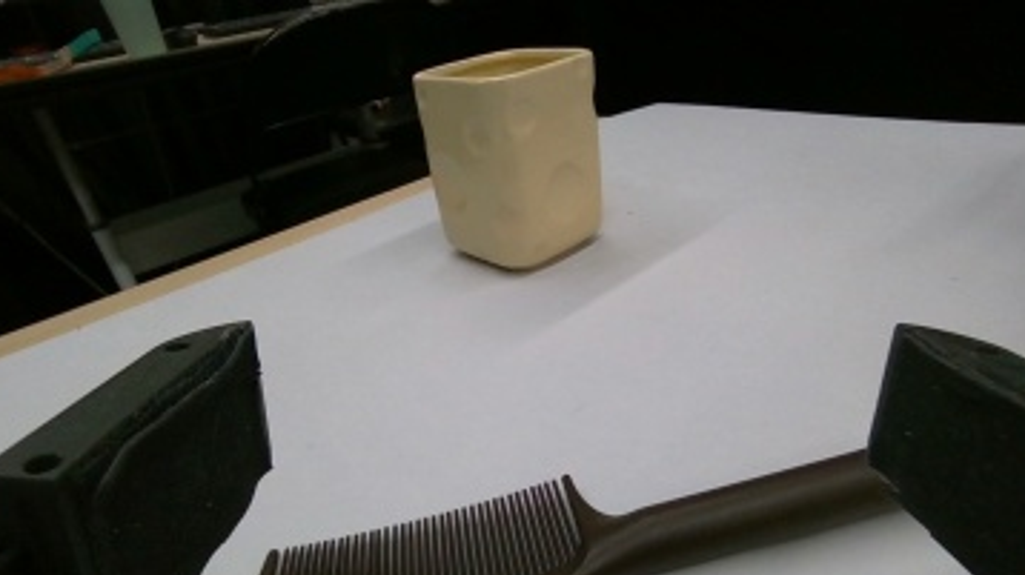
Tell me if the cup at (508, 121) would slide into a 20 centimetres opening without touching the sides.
yes
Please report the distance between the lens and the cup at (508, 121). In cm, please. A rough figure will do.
32 centimetres
